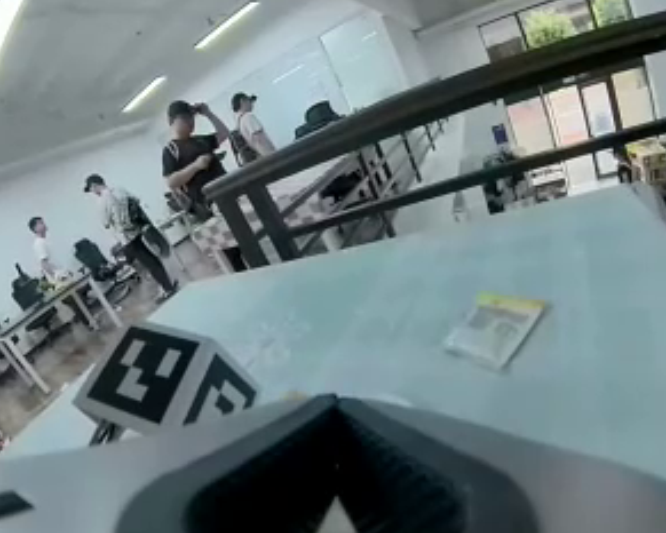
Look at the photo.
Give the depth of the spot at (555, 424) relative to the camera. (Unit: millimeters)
Approximately 249 millimeters.
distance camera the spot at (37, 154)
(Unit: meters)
Approximately 3.79 meters.
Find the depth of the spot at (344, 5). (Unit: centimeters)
Approximately 379 centimeters.
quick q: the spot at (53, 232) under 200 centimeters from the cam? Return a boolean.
False
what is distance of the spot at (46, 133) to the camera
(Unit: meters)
Approximately 3.89 meters.
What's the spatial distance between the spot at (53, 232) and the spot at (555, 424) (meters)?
Approximately 5.47 meters.
